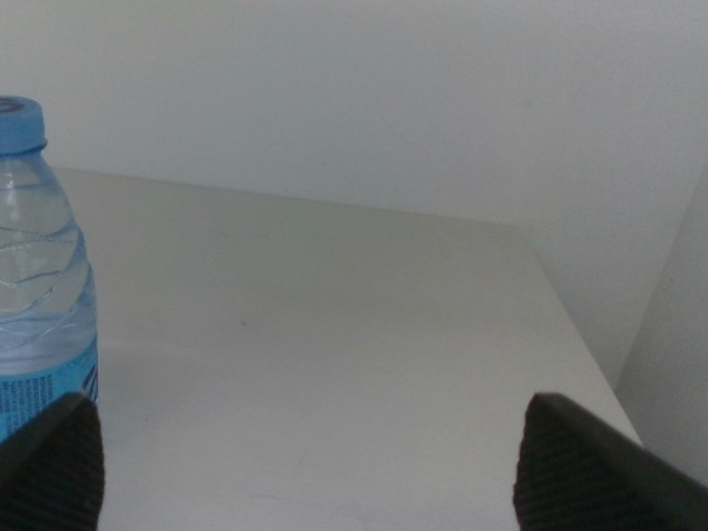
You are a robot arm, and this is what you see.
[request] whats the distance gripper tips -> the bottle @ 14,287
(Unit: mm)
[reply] 194 mm.
